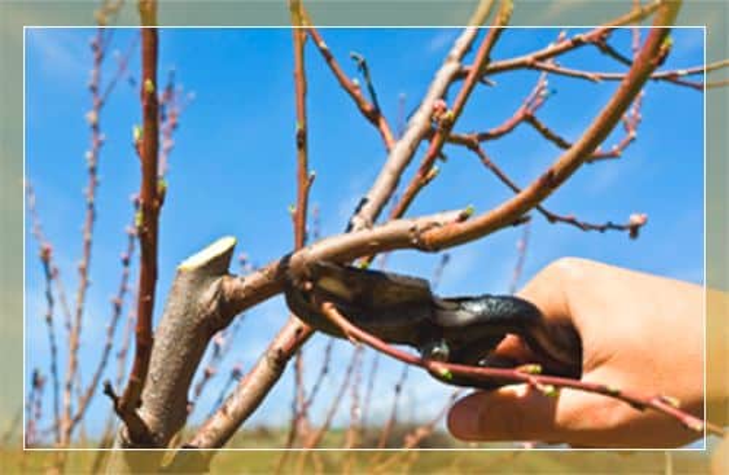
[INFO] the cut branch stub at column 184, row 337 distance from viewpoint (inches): 28.3
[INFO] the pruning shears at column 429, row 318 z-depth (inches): 27.0
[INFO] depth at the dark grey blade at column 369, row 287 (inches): 26.2
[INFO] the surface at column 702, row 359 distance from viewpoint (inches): 28.1
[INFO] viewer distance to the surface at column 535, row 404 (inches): 27.0
